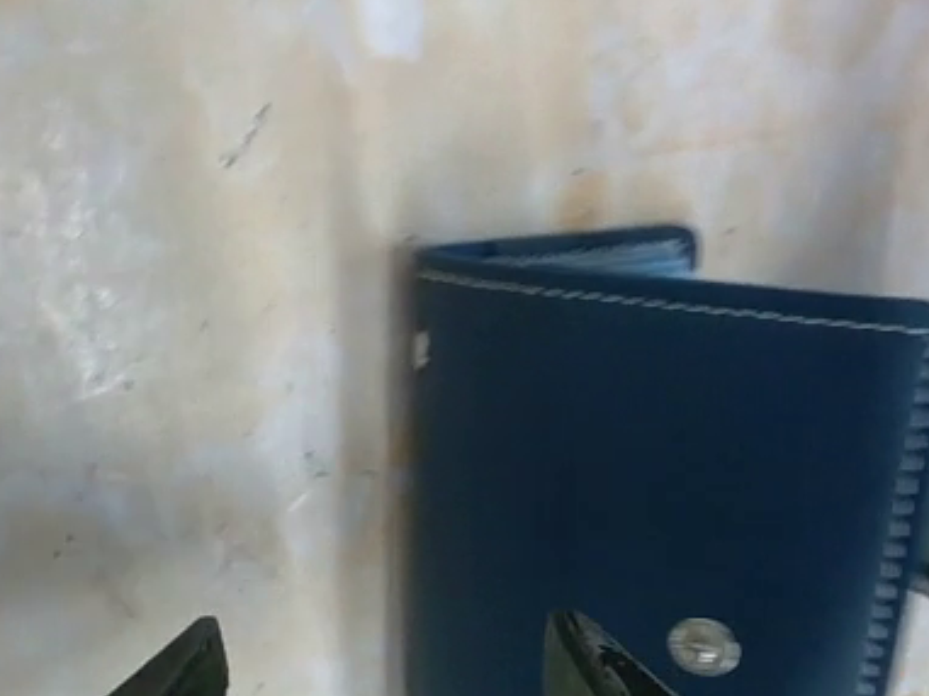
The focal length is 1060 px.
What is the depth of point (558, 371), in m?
0.157
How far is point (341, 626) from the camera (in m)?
0.185
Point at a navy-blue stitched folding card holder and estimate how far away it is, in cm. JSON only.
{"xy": [679, 427], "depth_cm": 14.7}
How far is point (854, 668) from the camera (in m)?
0.142
